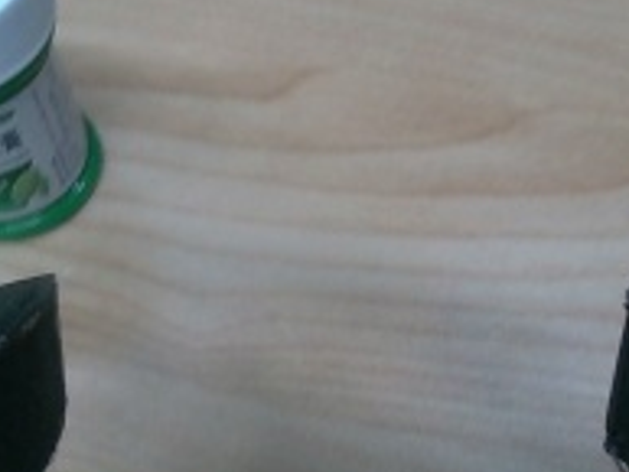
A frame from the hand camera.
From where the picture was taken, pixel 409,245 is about six inches away.
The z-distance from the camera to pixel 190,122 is seven inches.
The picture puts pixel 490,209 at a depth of six inches.
